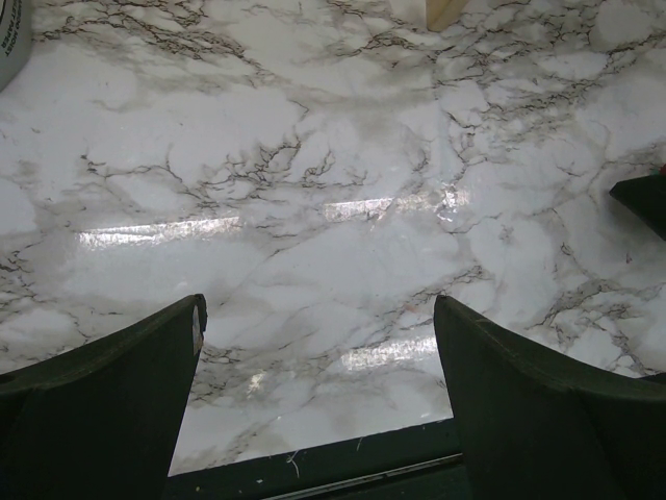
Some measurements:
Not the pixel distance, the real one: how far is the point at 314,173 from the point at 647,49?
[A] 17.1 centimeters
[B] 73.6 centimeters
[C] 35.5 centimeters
C

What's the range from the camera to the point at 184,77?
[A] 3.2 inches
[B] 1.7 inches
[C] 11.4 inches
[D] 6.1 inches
C

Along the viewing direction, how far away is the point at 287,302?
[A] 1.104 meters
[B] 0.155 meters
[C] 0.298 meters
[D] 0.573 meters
C

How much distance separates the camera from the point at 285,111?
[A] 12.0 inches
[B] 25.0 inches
A

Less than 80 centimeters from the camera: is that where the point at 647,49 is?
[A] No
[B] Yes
B

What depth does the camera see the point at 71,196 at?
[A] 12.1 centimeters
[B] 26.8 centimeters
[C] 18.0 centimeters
B

